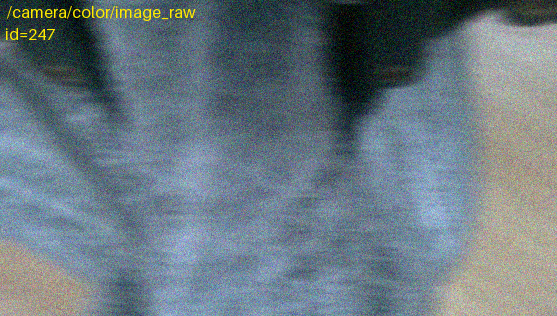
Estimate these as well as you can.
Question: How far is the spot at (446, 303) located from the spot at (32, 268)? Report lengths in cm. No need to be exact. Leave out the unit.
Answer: 15

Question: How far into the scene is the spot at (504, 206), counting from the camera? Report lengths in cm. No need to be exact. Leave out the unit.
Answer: 12

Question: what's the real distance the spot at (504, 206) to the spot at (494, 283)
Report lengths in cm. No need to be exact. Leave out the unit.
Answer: 3

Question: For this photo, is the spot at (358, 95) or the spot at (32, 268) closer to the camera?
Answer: spot at (358, 95)

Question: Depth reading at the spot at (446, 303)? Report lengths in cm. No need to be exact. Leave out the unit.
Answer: 13

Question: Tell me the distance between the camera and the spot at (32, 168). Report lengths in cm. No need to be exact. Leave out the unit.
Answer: 10

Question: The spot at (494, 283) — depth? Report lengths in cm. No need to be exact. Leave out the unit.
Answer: 13

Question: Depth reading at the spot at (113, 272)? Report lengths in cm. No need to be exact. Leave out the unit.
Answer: 10

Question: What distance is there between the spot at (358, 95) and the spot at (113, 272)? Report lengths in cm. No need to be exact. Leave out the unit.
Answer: 8

